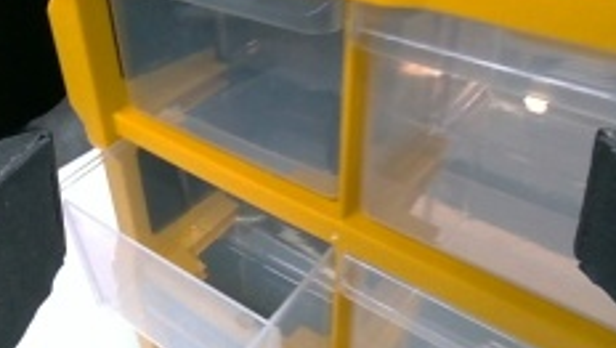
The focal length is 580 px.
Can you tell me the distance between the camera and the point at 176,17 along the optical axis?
20.8cm

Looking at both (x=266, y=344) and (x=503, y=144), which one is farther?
(x=266, y=344)

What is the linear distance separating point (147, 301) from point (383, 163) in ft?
0.416

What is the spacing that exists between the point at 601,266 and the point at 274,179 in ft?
0.443

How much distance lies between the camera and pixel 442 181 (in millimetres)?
175

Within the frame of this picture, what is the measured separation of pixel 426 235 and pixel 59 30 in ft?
0.558

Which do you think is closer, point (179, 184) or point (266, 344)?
point (266, 344)

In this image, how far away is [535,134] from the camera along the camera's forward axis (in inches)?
5.89

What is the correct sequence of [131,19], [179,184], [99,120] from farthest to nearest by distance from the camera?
[179,184], [99,120], [131,19]

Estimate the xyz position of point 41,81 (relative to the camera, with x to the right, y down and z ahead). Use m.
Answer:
(-0.711, -0.246, 1.475)

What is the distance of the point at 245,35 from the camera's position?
19.3 cm

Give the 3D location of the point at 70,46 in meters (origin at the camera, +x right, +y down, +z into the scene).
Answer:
(-0.101, -0.054, 0.236)

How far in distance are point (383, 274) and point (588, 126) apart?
0.281 ft

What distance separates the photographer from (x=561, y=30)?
0.397ft

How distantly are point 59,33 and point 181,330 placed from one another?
0.448 ft

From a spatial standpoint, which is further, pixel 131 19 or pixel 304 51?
pixel 131 19

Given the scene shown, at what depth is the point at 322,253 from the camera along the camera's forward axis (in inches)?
9.20

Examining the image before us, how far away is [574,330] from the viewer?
0.552 feet

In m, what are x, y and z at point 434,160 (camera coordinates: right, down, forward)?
(0.037, -0.004, 0.172)

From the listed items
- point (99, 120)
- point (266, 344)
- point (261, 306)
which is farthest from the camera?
point (261, 306)

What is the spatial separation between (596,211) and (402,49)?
0.214ft

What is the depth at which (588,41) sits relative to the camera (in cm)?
11.9

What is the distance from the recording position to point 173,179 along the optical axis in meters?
0.298
